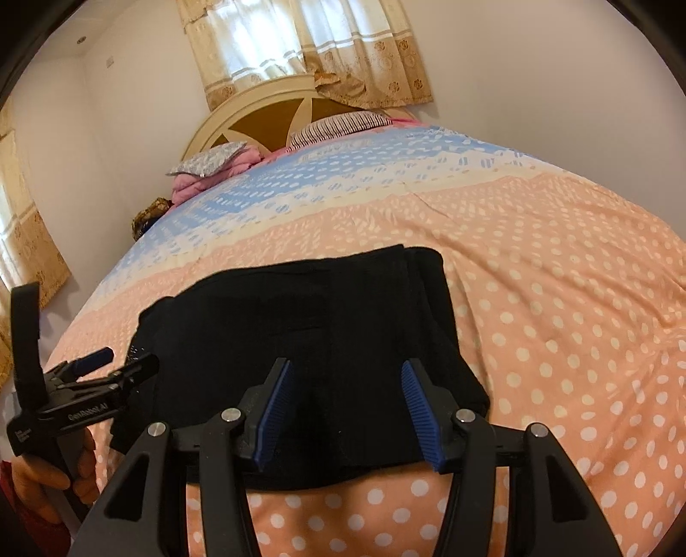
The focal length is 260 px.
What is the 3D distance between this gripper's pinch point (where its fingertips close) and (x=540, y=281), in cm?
16.5

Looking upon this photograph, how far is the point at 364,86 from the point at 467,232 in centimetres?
169.4

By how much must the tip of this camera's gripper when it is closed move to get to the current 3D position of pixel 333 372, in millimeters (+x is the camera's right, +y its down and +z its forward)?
(-7, 5, 9)

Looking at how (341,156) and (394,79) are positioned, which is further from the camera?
(394,79)

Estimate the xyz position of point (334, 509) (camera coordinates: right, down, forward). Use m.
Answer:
(-0.006, 0.120, 0.112)

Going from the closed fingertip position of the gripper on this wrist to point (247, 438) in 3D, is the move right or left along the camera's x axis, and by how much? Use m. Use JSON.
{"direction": "left", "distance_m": 0.029}

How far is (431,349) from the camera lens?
0.14 meters

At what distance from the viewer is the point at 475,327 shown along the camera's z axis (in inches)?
6.54

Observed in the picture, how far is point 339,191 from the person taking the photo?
46.1 cm

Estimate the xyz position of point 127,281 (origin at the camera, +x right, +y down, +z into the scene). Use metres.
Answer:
(-0.548, -0.033, 0.498)

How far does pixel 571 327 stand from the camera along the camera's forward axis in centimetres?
13.7

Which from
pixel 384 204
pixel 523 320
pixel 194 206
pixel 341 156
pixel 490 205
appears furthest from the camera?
pixel 194 206

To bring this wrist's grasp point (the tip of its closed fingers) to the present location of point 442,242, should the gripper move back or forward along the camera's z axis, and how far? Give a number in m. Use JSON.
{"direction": "forward", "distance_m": 0.110}

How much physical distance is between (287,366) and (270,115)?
5.960 feet

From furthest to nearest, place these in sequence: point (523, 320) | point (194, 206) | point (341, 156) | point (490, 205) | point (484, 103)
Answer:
point (484, 103)
point (194, 206)
point (341, 156)
point (490, 205)
point (523, 320)

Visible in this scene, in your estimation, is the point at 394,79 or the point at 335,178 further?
the point at 394,79

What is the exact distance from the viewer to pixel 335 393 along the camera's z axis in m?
0.13

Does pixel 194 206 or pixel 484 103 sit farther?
pixel 484 103

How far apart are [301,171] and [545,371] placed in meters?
0.76

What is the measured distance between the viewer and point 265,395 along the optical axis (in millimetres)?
83

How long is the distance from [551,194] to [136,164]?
2363mm

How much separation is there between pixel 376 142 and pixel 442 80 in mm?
1220

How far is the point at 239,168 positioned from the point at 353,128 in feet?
2.16

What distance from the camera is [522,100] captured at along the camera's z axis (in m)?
0.98

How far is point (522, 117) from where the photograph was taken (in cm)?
105.9

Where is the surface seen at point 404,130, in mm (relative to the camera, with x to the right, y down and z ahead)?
(250, -704, 954)

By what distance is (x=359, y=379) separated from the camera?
0.13 metres
